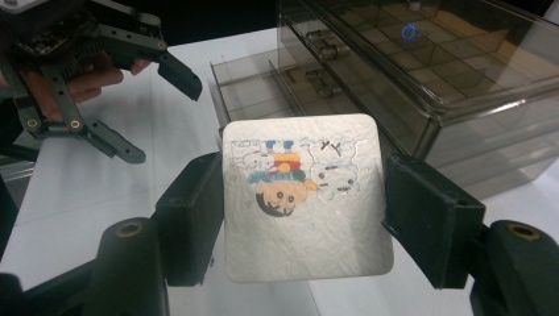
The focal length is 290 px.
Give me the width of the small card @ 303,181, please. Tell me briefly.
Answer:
The width across the small card @ 303,181 works out to 5.1 cm.
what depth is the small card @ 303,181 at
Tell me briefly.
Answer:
From where the picture was taken, the small card @ 303,181 is about 9.2 cm away.
